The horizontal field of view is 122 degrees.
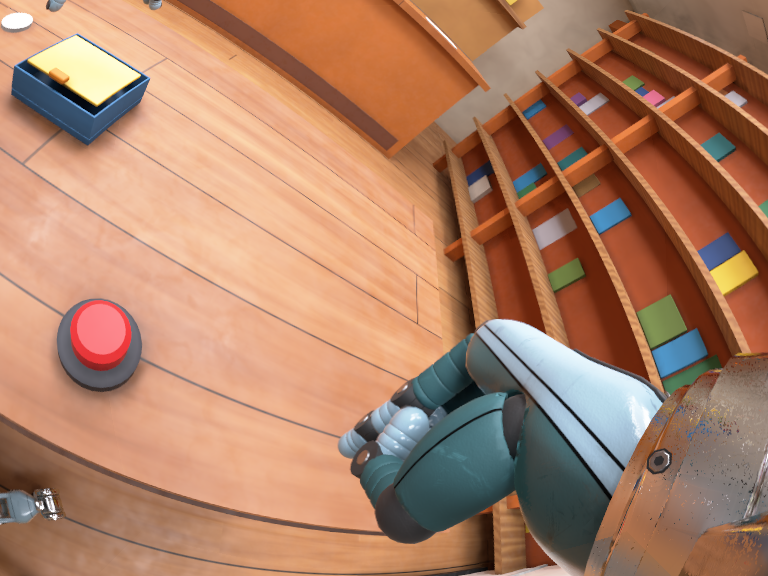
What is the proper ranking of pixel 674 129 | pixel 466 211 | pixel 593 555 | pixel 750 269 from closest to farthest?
pixel 593 555
pixel 750 269
pixel 674 129
pixel 466 211

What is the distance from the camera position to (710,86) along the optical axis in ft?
4.447

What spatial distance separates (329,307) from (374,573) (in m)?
1.171

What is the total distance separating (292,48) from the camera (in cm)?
209.1

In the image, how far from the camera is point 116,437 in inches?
9.14

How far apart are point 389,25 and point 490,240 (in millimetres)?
1718

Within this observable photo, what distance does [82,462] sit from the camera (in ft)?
0.744

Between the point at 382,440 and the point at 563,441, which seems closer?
the point at 563,441

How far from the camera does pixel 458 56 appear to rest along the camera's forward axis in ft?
6.748

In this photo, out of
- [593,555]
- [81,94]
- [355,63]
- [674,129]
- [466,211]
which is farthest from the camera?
[466,211]

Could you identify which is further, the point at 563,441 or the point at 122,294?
the point at 122,294

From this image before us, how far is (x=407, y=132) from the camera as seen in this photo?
2.611 m

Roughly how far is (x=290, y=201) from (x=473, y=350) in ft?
1.625

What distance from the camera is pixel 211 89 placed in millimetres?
523

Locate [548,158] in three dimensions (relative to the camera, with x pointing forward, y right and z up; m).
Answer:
(2.158, 1.115, 0.878)

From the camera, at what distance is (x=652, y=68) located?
1.850 meters

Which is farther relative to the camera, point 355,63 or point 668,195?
point 355,63

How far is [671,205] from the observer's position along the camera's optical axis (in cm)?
153.5

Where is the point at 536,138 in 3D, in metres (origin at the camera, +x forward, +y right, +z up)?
(2.347, 1.130, 1.108)

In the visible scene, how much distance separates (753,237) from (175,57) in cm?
223.0

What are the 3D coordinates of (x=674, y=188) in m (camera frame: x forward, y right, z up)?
(1.548, 1.677, 0.574)

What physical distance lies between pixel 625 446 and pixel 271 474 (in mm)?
357

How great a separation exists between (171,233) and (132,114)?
211mm
